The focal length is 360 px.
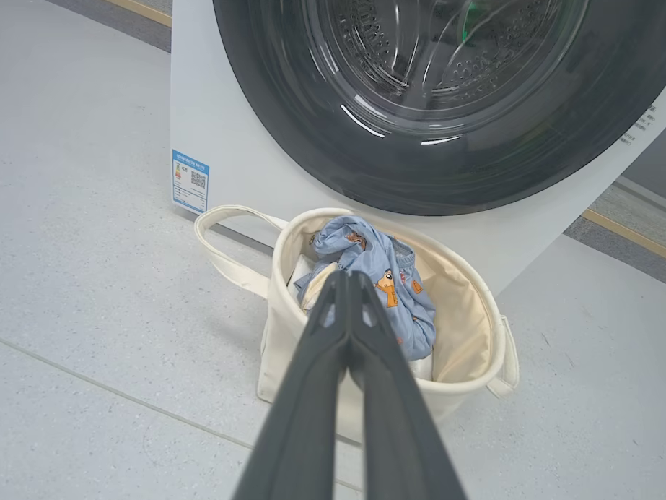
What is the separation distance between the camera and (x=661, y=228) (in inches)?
46.17

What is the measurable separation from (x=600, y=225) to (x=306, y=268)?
110.9 cm

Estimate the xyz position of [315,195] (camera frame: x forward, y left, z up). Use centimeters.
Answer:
(58.3, 2.8, 8.8)

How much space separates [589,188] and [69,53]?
54.19 inches

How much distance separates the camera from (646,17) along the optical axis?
29.3 cm

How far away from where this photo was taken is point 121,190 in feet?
2.428

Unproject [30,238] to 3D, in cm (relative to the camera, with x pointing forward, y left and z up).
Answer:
(60.9, 50.0, 1.9)

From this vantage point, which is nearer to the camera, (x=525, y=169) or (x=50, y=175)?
(x=525, y=169)

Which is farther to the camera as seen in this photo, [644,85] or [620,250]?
[620,250]

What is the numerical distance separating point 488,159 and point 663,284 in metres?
1.237

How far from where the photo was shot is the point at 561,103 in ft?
1.200

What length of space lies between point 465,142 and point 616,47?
174 millimetres

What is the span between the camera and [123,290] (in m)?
0.588

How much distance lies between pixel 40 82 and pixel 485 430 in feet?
4.238

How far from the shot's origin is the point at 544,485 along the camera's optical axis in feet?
1.826

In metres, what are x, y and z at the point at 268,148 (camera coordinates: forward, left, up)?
(0.553, 0.099, 0.155)

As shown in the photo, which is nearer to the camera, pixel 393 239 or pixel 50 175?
pixel 393 239

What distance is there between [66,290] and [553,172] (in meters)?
0.704

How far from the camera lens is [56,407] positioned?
0.454 meters

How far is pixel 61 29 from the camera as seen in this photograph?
1155 millimetres

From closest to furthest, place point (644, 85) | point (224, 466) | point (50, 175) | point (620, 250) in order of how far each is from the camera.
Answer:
point (644, 85), point (224, 466), point (50, 175), point (620, 250)

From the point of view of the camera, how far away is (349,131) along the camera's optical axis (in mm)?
460

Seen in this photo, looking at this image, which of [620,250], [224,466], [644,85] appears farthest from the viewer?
[620,250]
